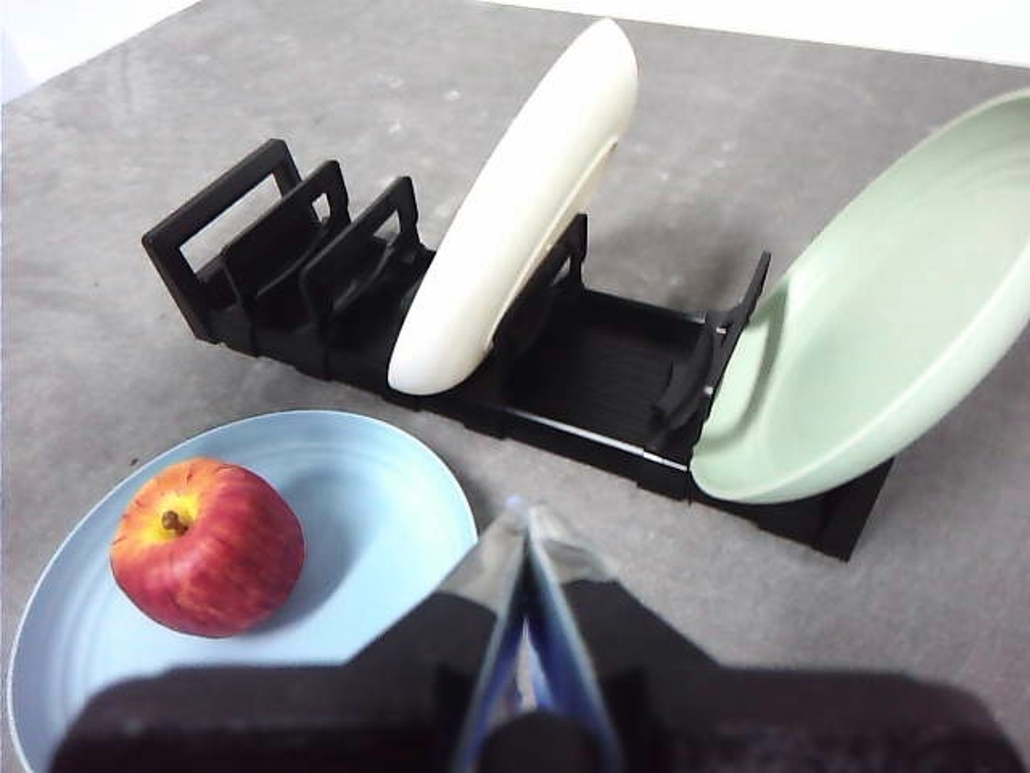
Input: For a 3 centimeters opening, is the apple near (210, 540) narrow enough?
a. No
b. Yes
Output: a
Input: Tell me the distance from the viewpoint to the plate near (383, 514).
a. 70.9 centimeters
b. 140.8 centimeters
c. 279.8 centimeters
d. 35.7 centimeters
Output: d
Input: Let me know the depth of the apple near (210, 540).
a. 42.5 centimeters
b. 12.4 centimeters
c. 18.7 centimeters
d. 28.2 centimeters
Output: d
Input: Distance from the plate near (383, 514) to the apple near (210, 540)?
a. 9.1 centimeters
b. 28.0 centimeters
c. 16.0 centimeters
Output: a
